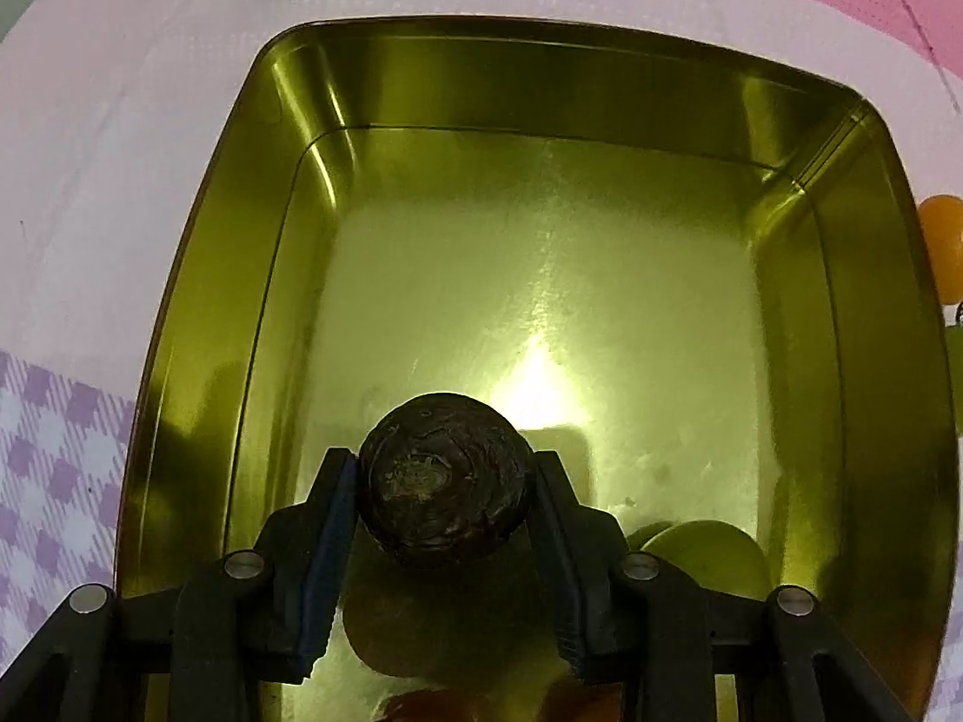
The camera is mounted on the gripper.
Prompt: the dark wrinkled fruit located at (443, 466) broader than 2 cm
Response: Yep

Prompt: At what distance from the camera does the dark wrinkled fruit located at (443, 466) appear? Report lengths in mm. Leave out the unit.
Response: 105

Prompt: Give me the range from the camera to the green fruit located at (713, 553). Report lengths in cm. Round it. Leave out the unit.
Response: 9

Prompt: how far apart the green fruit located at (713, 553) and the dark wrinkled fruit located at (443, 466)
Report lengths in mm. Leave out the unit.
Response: 60

